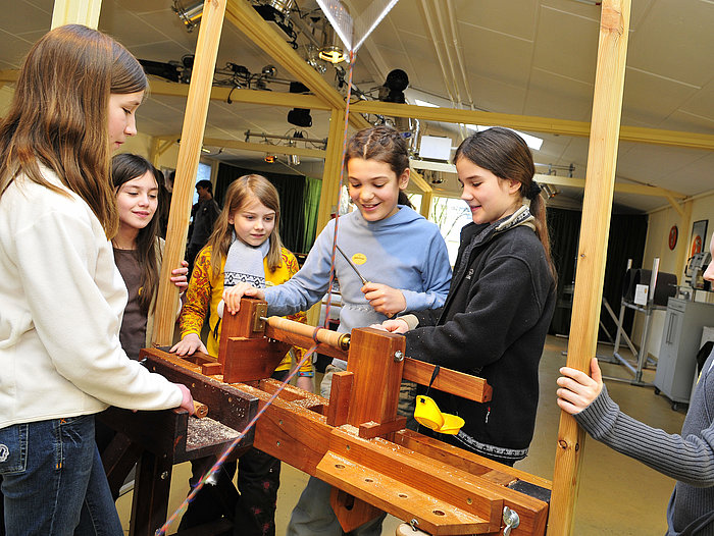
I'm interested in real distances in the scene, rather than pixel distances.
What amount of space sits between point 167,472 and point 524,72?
445 cm

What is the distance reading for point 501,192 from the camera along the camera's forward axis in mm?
1276

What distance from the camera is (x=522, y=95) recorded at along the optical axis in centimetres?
543

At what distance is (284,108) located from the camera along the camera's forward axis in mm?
8172

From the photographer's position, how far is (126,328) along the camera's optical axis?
1.61 m

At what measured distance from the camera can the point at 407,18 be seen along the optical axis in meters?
4.51

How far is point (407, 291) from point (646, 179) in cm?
766

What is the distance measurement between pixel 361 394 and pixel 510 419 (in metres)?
0.33

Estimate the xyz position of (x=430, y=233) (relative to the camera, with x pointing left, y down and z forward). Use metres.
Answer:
(-0.20, -0.09, 1.54)

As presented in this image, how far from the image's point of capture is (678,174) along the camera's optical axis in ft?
23.0

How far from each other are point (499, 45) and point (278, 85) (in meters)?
3.36

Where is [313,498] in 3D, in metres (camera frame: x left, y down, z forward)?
(0.10, 0.52, 1.28)

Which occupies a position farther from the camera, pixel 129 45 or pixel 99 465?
pixel 129 45

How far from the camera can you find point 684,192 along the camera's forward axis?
25.8ft

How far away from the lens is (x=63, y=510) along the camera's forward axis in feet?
3.14

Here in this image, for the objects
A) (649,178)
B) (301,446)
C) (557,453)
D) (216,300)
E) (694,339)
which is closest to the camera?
(557,453)

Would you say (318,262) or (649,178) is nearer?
(318,262)

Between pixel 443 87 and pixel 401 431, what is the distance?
19.5 feet

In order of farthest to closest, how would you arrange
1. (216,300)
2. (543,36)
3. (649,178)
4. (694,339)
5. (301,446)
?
(649,178)
(694,339)
(543,36)
(216,300)
(301,446)

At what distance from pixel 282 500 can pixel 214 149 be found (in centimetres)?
1065

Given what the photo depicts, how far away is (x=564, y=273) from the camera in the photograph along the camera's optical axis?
11.9 m

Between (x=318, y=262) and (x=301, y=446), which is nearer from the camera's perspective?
(x=301, y=446)

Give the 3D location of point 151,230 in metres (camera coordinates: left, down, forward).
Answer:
(0.62, -0.11, 1.73)
